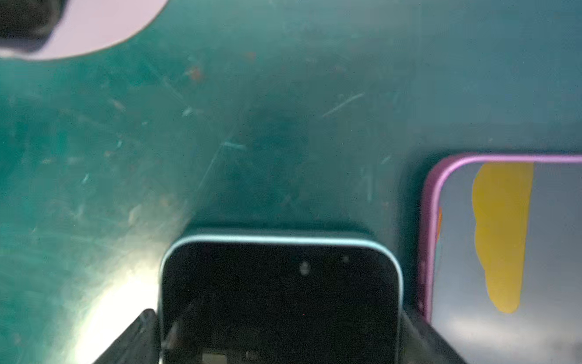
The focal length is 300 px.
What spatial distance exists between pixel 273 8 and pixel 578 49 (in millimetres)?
91

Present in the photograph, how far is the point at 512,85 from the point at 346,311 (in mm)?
80

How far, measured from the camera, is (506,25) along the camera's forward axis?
0.089 m

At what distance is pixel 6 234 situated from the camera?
3.60 inches

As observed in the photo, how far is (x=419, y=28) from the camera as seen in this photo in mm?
88

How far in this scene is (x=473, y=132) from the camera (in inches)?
3.70

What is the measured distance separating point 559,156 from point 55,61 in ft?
0.500

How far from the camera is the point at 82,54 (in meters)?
0.083

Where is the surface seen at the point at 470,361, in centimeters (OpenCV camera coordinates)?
(5.6, 5.2, 10.3)

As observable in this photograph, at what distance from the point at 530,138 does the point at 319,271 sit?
7.5cm

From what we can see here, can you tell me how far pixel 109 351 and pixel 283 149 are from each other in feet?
0.225

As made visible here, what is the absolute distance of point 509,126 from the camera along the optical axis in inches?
3.71

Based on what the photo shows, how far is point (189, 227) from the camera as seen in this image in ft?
0.309

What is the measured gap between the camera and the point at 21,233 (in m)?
0.092

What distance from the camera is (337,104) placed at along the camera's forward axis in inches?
3.54

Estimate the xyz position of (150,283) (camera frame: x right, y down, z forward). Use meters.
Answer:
(-0.047, 0.031, 0.097)

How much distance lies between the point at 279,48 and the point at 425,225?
2.63 inches

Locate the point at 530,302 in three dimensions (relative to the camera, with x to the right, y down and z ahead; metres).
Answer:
(0.073, 0.034, 0.101)
